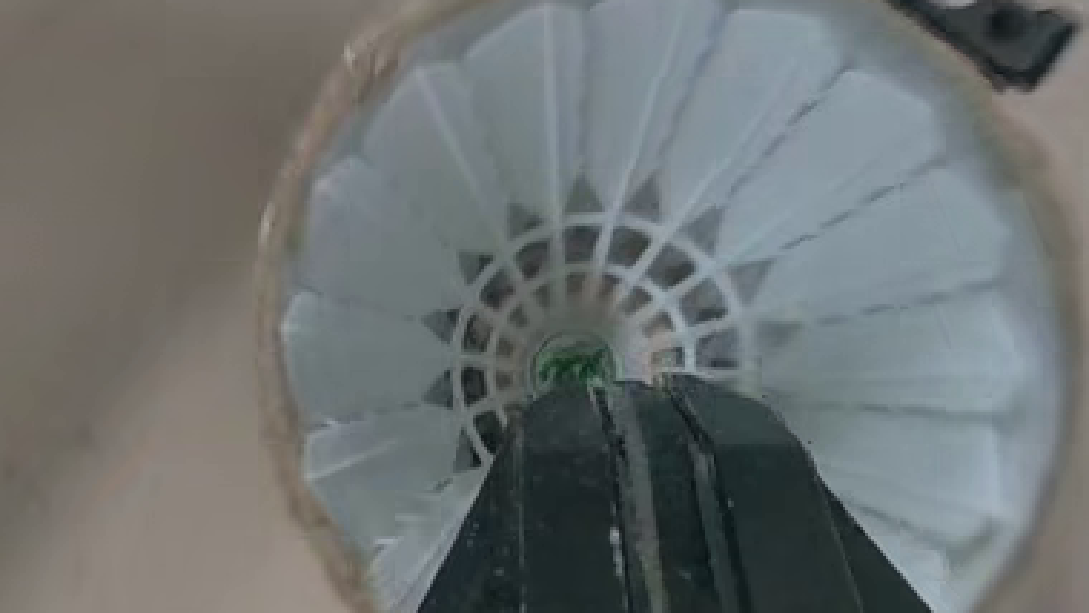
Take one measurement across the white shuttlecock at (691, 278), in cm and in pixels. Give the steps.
Physical span ~ 7.6 cm
Opposite edges: (256, 287), (1069, 271)
Span in pixels = sqrt((1069 - 256)**2 + (287 - 271)**2) = 813 px
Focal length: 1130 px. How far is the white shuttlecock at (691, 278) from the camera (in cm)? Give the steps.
Distance = focal length * physical span / span in pixels = 1130 * 7.6 / 813 = 10.6 cm
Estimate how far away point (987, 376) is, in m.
0.11
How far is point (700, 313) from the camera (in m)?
0.12
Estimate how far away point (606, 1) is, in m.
0.10
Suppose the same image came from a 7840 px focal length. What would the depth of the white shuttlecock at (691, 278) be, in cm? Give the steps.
Distance = focal length * physical span / span in pixels = 7840 * 7.6 / 813 = 73.3 cm
